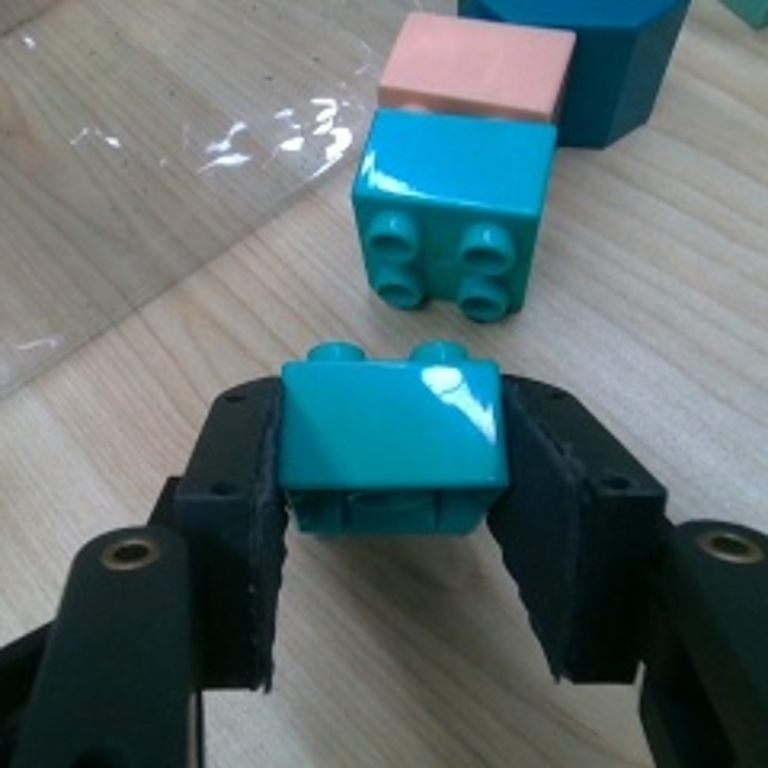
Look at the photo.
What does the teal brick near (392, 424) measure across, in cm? 2.7cm
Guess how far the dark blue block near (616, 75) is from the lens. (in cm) 13.2cm
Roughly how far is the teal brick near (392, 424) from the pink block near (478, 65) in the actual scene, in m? 0.074m
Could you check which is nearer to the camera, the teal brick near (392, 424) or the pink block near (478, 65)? the teal brick
